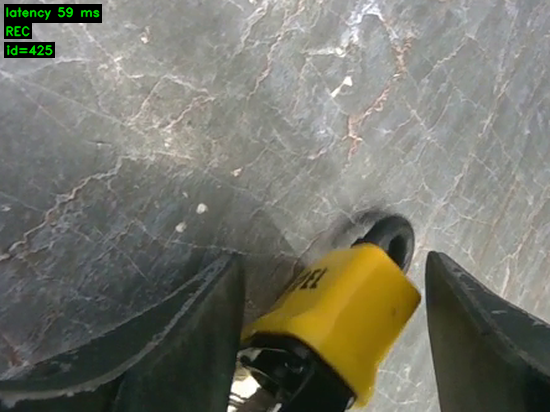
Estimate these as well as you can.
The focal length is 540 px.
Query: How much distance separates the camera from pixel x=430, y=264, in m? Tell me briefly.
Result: Its depth is about 0.143 metres.
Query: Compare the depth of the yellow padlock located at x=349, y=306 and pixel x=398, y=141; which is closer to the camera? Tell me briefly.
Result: The yellow padlock located at x=349, y=306 sits closer.
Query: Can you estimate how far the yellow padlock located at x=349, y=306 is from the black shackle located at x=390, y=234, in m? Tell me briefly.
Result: roughly 0.056 metres
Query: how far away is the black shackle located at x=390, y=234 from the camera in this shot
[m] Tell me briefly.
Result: I'd say 0.183 metres.
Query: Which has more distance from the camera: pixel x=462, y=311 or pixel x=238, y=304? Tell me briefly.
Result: Probably pixel x=238, y=304.
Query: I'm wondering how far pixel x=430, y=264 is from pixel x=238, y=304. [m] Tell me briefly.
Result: Approximately 0.054 metres.
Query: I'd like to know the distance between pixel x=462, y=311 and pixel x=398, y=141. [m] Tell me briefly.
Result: Around 0.094 metres, point to point.
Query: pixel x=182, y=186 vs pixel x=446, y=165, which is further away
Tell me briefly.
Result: Pixel x=446, y=165 is more distant.
